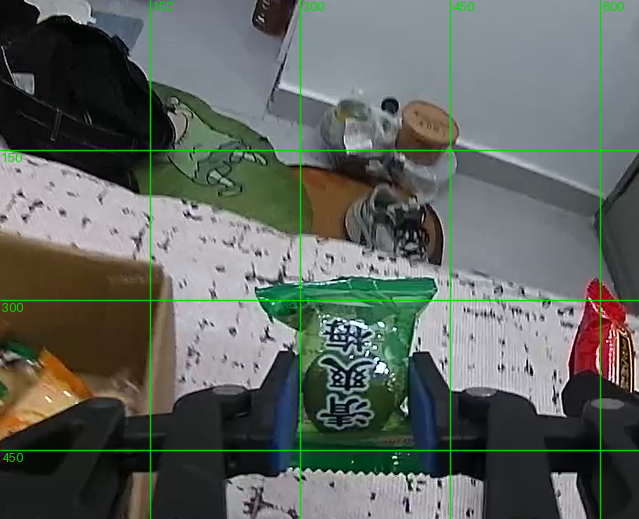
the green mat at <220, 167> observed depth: 1.19 metres
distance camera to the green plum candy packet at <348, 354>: 0.14 metres
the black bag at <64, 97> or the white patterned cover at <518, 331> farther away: The black bag
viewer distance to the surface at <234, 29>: 1.64 metres
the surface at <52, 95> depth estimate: 0.90 metres
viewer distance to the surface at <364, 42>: 1.27 metres
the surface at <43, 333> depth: 0.28 metres
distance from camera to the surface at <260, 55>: 1.57 metres
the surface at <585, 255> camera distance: 1.39 metres
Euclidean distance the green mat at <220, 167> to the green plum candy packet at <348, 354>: 1.09 metres
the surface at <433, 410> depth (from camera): 0.11 metres
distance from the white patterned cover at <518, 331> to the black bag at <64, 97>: 0.85 metres
